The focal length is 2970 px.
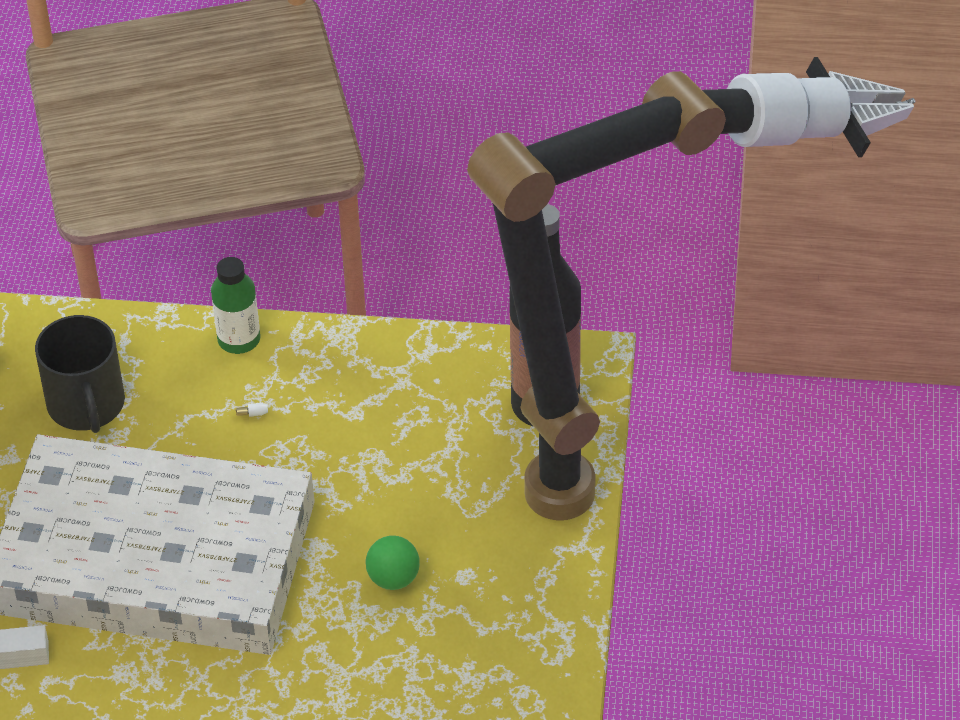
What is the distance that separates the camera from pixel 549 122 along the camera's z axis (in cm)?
489.6

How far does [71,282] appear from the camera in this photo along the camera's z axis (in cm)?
468.4

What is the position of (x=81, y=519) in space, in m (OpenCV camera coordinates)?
(-0.419, 0.168, 3.119)

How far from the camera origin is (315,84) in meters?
4.31

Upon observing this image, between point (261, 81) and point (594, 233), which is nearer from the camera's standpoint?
point (261, 81)

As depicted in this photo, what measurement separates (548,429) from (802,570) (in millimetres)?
1311

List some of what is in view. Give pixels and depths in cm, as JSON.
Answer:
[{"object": "box", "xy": [153, 543], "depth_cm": 309.6}, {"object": "plug", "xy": [252, 410], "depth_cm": 326.4}]

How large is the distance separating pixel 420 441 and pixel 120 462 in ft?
1.08

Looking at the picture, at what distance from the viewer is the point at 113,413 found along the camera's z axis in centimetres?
326.9

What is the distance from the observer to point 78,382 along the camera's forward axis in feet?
10.51

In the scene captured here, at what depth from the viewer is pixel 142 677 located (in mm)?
3051

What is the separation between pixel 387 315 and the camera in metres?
4.63

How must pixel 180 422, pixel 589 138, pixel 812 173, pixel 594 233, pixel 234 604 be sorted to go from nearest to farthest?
pixel 589 138 → pixel 234 604 → pixel 180 422 → pixel 812 173 → pixel 594 233

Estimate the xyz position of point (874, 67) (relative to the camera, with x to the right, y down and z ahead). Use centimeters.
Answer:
(53.5, -39.7, 402.5)

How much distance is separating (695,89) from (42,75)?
1645mm

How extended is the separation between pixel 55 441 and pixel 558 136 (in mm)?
713

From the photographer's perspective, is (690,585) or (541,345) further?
(690,585)

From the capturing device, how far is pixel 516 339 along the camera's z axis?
124.67 inches
